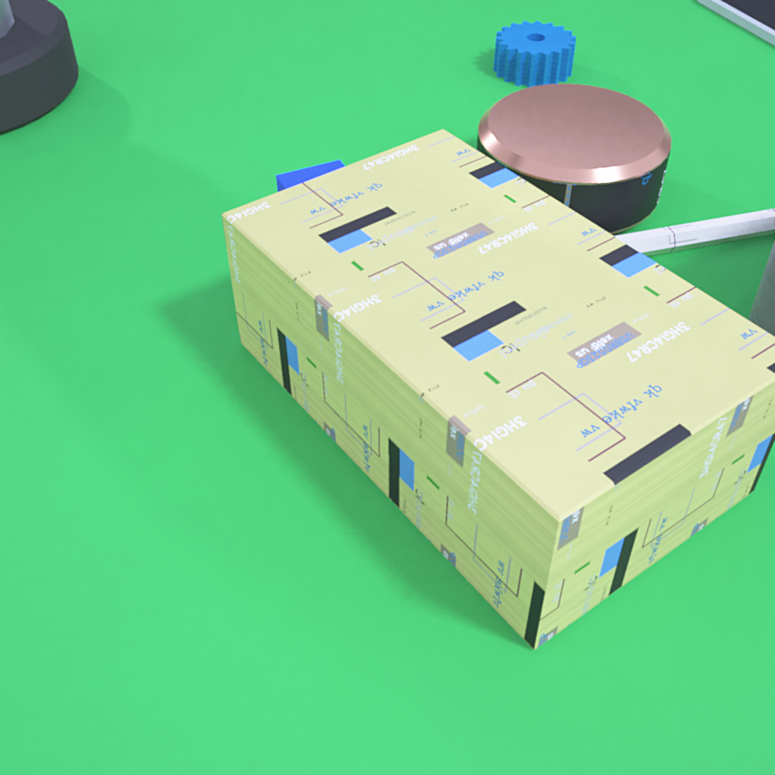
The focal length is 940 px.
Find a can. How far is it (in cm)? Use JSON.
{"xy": [582, 149], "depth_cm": 39.7}
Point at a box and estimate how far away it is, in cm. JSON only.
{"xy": [504, 370], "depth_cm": 26.1}
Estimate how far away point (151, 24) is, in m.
0.578
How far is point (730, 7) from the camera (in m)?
0.572
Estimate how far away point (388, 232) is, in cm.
31.0
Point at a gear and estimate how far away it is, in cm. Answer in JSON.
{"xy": [534, 53], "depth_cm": 50.1}
